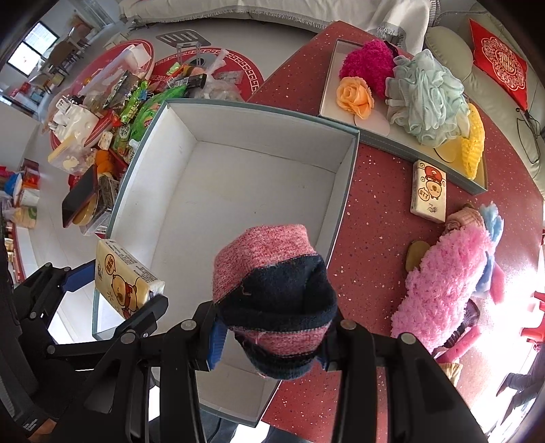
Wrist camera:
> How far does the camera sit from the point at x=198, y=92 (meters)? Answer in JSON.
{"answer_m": 0.444}
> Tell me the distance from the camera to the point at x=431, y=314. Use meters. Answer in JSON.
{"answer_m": 0.159}
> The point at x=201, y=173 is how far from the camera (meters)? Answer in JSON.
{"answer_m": 0.268}
